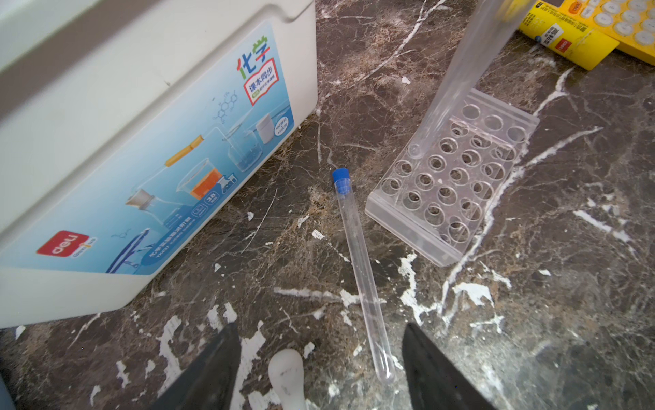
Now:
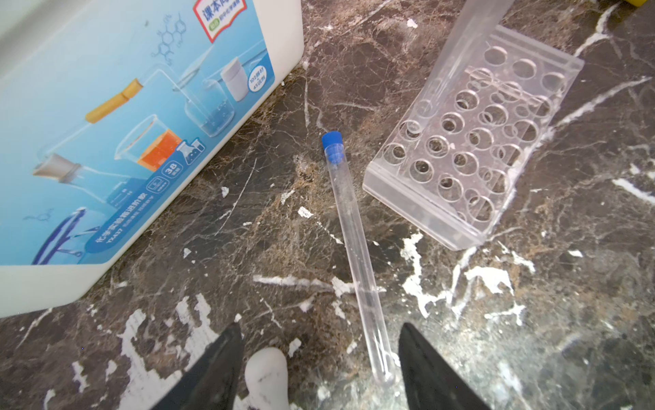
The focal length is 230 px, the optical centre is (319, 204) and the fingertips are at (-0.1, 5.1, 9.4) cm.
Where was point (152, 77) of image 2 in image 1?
[210, 132]
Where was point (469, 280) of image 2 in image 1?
[456, 294]
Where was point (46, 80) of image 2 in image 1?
[148, 140]
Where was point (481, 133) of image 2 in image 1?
[461, 171]
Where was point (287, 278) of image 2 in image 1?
[302, 290]
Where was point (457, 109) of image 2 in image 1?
[441, 152]
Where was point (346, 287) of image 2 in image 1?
[352, 299]
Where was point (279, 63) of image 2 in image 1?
[298, 113]
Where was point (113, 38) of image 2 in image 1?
[192, 111]
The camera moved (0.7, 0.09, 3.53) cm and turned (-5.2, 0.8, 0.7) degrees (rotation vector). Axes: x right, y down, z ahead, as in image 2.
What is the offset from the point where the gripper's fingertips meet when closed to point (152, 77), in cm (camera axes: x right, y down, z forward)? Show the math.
In image 1: (210, 132)
Lens distortion: small
With the camera's turn undone = (210, 132) rotated by (5.2, -0.8, -0.7) degrees = (201, 109)
Parallax in x = 201 - 152 = 49 px
Pixels from centre = 201 - 319 = -118 px
Depth = (focal length * move right - pixels from centre * move ahead) / parallax = (230 * 0.7 - (-118) * 3.53) / 49 = (161 - (-416.54)) / 49 = 577.54 / 49 = 11.8 cm
Right of the camera ~ -8.6 cm
Down from the camera ~ -6.1 cm
Offset = (right, down, depth) - fingertips = (-8.6, -6.1, 11.8) - (-0.1, 5.1, 9.4) = (-8.5, -11.2, 2.4) cm
If I closed now, would that point be between the fingertips? no
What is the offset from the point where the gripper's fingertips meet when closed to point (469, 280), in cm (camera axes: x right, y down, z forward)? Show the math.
In image 1: (456, 294)
Lens distortion: small
With the camera's turn undone = (456, 294) rotated by (5.2, -0.8, -0.7) degrees = (449, 269)
Parallax in x = 449 - 469 = -20 px
Pixels from centre = 449 - 319 = 130 px
Depth = (focal length * move right - pixels from centre * move ahead) / parallax = (230 * 0.7 - 130 * 3.53) / (-20) = (161 - 458.9) / (-20) = -297.9 / (-20) = 14.9 cm
Right of the camera ~ 9.8 cm
Down from the camera ~ 4.6 cm
Offset = (right, down, depth) - fingertips = (9.8, 4.6, 14.9) - (-0.1, 5.1, 9.4) = (9.9, -0.5, 5.5) cm
If I closed now, would that point be between the fingertips? no
